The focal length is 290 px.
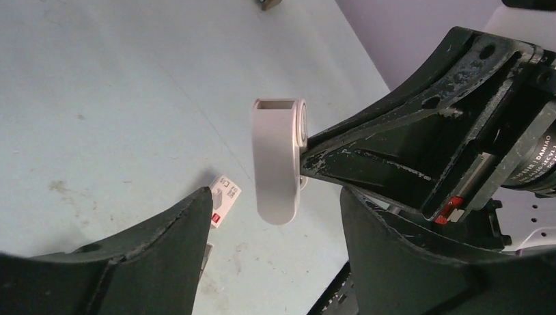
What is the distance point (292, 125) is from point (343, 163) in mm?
46

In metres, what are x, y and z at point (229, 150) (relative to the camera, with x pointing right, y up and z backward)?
(-0.061, 0.009, -0.369)

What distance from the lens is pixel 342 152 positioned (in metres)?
0.171

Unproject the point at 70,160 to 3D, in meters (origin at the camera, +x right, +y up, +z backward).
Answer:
(-0.192, -0.003, -0.271)

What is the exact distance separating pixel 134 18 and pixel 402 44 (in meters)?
0.555

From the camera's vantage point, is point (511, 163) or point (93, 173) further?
point (93, 173)

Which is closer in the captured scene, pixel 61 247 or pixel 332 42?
pixel 61 247

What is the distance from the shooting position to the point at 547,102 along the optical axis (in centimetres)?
13.2

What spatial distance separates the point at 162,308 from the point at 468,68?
0.553 feet

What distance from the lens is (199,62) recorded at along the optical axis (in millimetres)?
388

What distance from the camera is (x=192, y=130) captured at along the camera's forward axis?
35.0 cm

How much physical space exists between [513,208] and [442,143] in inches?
11.90

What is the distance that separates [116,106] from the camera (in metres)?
0.310

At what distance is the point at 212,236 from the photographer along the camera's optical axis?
0.323 meters

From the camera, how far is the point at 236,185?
340mm

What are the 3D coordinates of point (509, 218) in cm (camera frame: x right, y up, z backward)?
(29.5, -7.8, -36.6)

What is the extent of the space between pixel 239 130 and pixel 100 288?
13.32 inches

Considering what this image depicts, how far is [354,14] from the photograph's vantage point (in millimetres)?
696

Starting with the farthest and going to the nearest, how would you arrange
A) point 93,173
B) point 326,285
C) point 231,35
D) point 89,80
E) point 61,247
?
point 231,35 → point 326,285 → point 89,80 → point 93,173 → point 61,247

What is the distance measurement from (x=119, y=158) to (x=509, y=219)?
18.34 inches

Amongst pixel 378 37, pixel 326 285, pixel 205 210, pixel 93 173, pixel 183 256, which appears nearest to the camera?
pixel 183 256

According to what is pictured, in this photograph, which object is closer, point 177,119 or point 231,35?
point 177,119

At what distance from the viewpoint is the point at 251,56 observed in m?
0.444
